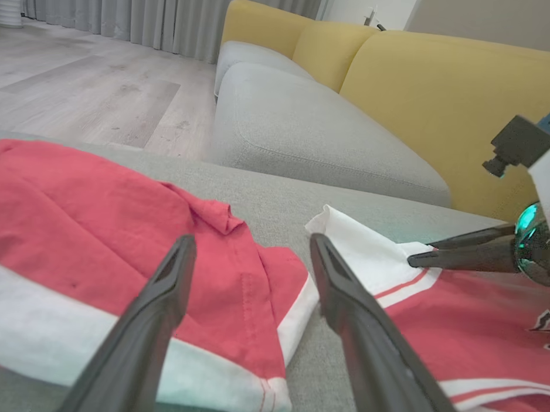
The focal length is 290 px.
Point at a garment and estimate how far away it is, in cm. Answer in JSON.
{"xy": [30, 231], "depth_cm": 12.6}
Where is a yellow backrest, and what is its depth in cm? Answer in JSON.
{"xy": [442, 86], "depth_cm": 82.8}
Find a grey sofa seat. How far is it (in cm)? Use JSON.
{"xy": [294, 133], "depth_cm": 61.3}
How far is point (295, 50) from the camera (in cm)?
243.0
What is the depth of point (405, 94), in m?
0.98
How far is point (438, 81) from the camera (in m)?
0.84
